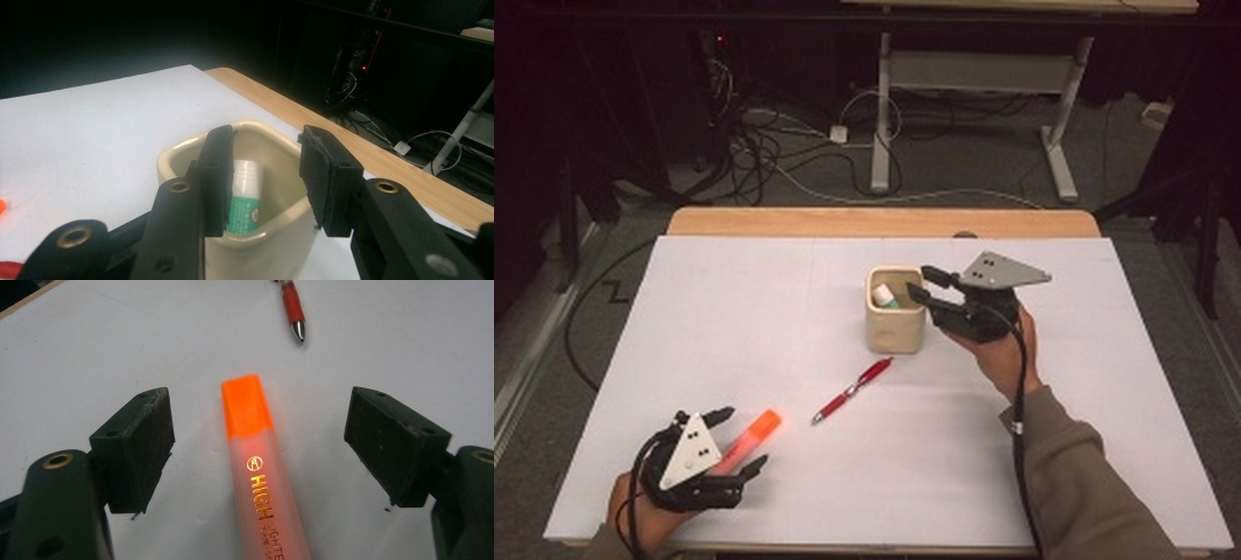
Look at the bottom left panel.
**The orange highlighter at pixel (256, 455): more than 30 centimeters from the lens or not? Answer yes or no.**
No.

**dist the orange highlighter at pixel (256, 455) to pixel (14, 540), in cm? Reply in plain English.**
8.3 centimeters or so.

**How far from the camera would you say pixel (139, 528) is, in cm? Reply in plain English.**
About 12.2 centimeters.

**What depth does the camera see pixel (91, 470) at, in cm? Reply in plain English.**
I'd estimate 6.8 centimeters.

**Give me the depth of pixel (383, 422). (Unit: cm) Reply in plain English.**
8.3 centimeters from the camera.

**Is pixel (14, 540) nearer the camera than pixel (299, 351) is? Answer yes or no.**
Yes.

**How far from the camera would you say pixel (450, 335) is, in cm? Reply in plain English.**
About 14.7 centimeters.

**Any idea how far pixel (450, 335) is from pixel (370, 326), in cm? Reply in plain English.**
Just about 4.4 centimeters.

